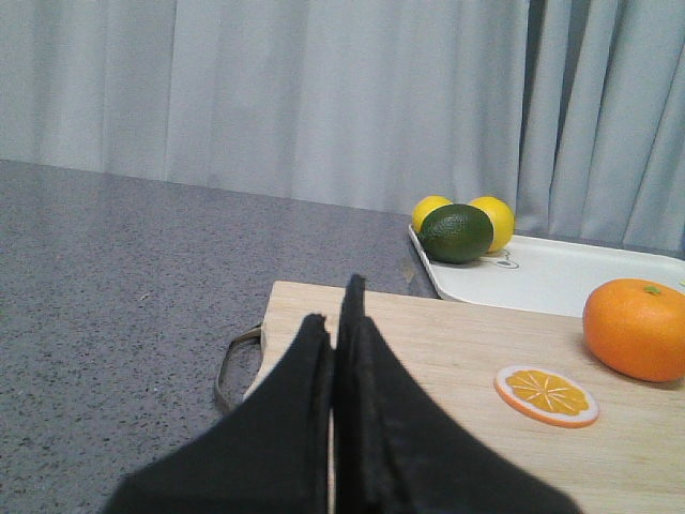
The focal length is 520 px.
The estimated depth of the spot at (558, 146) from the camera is 78.1 centimeters.
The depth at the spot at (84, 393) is 27.6 centimeters.
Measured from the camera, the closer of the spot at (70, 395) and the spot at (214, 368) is the spot at (70, 395).
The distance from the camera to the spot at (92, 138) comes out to 74.0 centimeters.
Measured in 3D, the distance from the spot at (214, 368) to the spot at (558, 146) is 64.6 centimeters.
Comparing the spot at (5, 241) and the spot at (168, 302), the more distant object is the spot at (5, 241).
